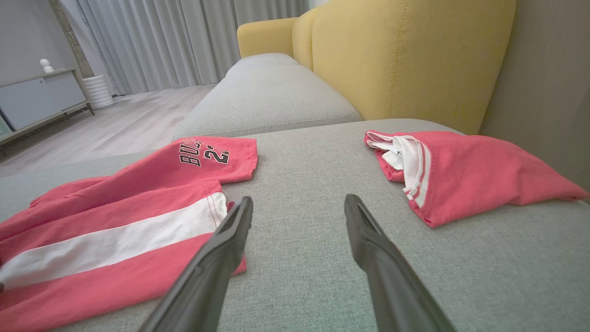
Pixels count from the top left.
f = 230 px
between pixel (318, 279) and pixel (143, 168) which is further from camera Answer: pixel (143, 168)
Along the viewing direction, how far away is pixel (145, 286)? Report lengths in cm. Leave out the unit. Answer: 17
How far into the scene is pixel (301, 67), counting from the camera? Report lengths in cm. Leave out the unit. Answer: 130
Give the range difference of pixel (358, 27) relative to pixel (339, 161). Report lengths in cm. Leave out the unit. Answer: 34
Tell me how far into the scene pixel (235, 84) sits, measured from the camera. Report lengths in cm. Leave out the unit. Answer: 101
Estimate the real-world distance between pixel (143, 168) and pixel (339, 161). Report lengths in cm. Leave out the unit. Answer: 24
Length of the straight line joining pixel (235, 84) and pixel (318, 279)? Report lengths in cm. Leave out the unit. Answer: 102
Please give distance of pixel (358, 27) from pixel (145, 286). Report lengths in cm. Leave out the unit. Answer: 79
